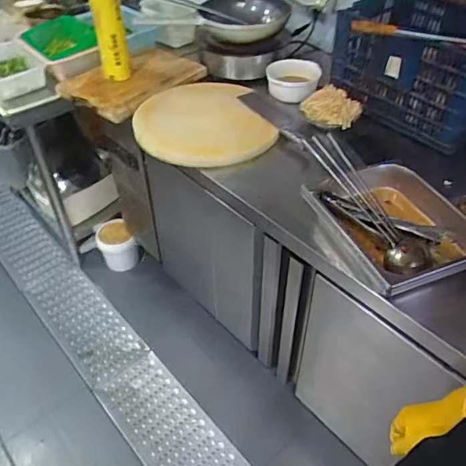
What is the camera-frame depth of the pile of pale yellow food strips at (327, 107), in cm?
125.6
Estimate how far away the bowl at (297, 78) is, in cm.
139.9
